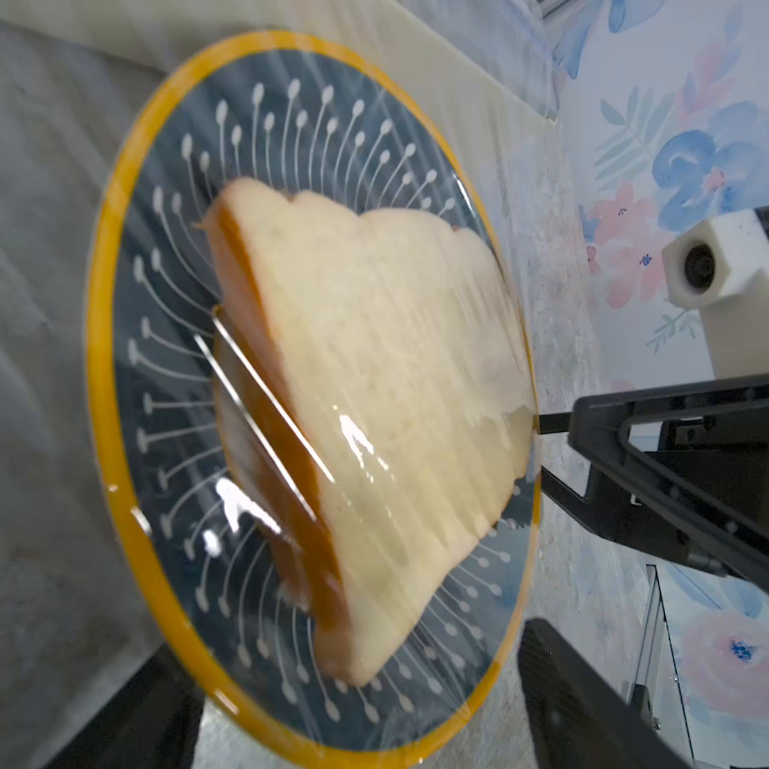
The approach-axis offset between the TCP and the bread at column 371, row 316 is 0.054 metres.
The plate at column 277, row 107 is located 0.125 metres from the end effector's fingertips.
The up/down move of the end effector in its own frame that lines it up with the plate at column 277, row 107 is 0.099 metres up.
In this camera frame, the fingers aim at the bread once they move up.
